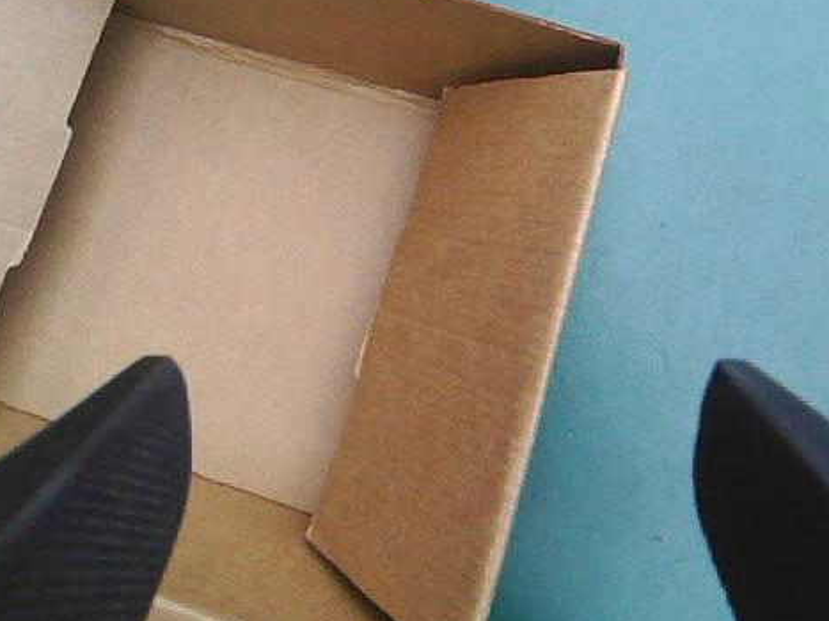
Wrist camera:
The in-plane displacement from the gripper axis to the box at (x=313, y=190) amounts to 2.1 inches left and 2.4 inches down.
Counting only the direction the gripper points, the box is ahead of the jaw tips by 9.8 inches.
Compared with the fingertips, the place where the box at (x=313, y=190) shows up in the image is higher.
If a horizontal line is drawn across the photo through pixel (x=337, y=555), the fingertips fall above it.
